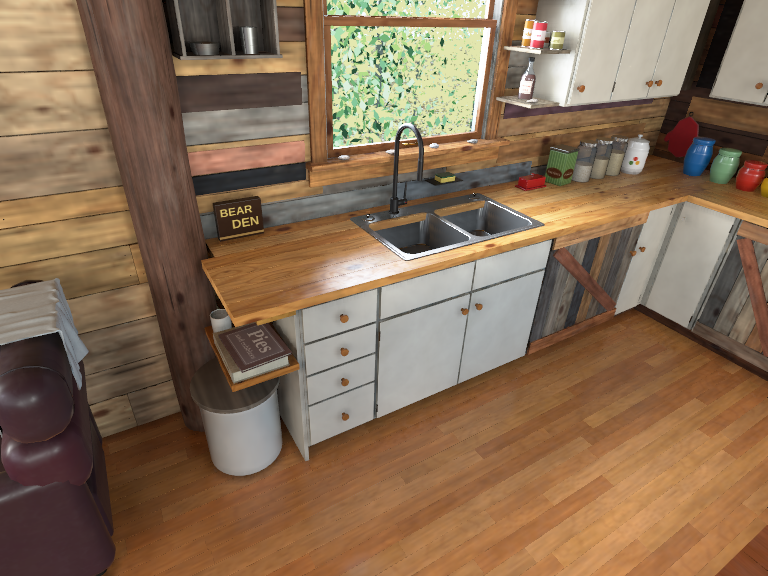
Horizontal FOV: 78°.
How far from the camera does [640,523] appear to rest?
1.983m

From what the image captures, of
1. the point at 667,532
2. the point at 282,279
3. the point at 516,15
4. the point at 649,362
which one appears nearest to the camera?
the point at 282,279

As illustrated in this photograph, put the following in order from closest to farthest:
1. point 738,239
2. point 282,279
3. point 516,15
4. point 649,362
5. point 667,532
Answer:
point 282,279, point 667,532, point 516,15, point 738,239, point 649,362

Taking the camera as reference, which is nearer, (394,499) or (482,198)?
(394,499)

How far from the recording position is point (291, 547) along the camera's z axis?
1847 mm

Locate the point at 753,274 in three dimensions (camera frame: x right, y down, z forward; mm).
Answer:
(2068, -76, 2642)

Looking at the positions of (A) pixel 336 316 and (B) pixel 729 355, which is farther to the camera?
(B) pixel 729 355

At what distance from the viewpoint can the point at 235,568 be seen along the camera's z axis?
1.772 m

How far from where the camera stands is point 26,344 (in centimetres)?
139.5

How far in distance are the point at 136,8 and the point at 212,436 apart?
158.9 cm

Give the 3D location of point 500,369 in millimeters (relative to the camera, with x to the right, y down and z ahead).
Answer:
(691, 483, 2798)

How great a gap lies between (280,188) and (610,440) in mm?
2025

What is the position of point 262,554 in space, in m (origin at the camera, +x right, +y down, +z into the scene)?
(-0.468, 1.027, 1.820)

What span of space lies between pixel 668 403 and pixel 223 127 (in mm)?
2654

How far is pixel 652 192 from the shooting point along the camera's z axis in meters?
2.825

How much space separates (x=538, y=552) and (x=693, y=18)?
286.4 centimetres

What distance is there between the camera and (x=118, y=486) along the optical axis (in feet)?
6.726

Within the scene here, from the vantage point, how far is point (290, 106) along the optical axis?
2.010 metres

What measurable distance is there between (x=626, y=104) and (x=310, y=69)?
228.9 cm

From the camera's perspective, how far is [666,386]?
2.719 m

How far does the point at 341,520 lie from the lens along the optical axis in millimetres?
1950

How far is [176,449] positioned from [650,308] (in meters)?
3.046

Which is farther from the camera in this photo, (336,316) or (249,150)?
(249,150)
